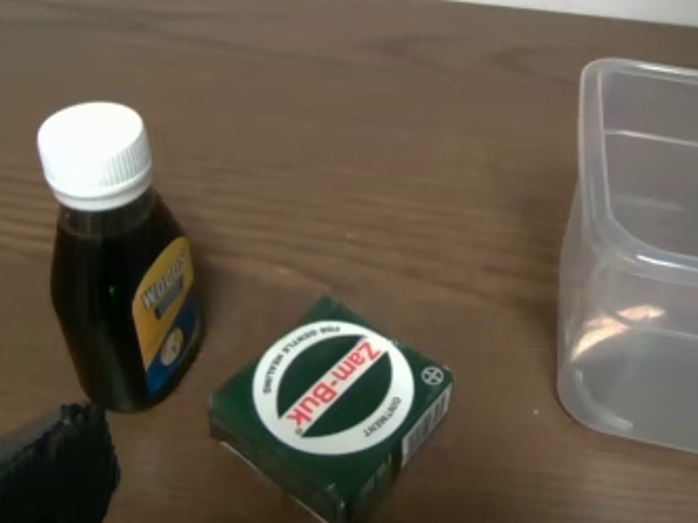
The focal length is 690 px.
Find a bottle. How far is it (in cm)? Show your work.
Location: (122, 269)
Edges: (53, 266), (188, 245)
Span in the image = sqrt((188 - 53)**2 + (266 - 245)**2) = 137 px
True span ~ 4.4 cm
Distance = focal length * true span / span in the image = 690 * 4.4 / 137 = 22.2 cm
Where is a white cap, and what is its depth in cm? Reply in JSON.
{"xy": [89, 139], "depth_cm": 20.0}
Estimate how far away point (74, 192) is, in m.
0.198
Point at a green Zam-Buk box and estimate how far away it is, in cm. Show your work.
Location: (326, 412)
Edges: (272, 479), (383, 336)
Span in the image = sqrt((383 - 272)**2 + (479 - 336)**2) = 181 px
True span ~ 6.2 cm
Distance = focal length * true span / span in the image = 690 * 6.2 / 181 = 23.6 cm
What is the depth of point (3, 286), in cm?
29.4
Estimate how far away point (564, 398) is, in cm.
26.8
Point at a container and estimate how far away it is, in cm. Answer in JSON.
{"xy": [692, 305], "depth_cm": 20.2}
